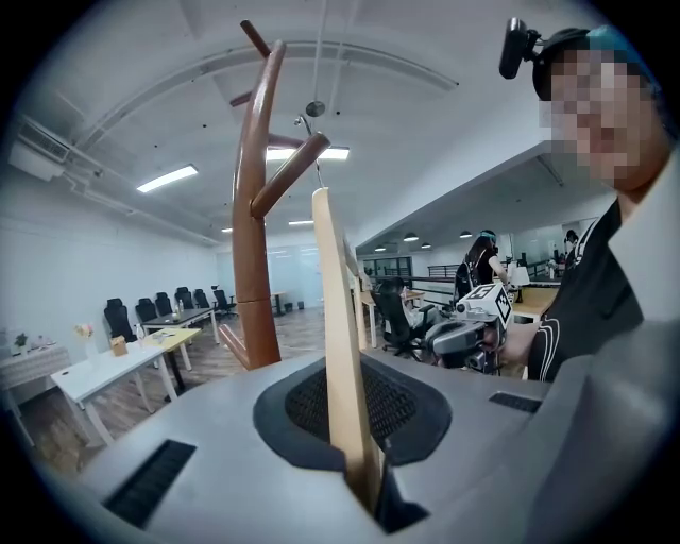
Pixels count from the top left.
<question>Estimate how far the surface at 377,196 lies from the surface at 398,134 in the physical scene. A rough figure will do. Spell it out.</question>
<answer>one hundred seventy-three centimetres</answer>
<question>Note to self: check how much farther the surface at 202,260 is from the camera than the rack peg @ 289,171. A rough figure will do. Spell it out.</question>
<answer>four hundred sixteen centimetres</answer>
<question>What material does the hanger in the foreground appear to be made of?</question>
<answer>Light-coloured wood</answer>
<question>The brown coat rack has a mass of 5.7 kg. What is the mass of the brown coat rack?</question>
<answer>5.7 kg</answer>
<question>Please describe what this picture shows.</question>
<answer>A fisheye view from a gripper shows a hanger on a brown coat rack in a bright room with tables and black chairs, while a person wearing a head-mounted camera stands at the right.</answer>
<question>Estimate, in the real 3D scene, the distance from the surface at 202,260 to the surface at 203,275. A rough figure will do. Spell it out.</question>
<answer>forty-nine centimetres</answer>
<question>Estimate the distance that separates the rack peg @ 289,171 and the surface at 398,265. A rough figure will do. Spell it out.</question>
<answer>seven hundred eighteen centimetres</answer>
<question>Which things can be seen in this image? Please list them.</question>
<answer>Coat rack, hanger, tables, office chairs, ceiling lights, people, head-mounted camera</answer>
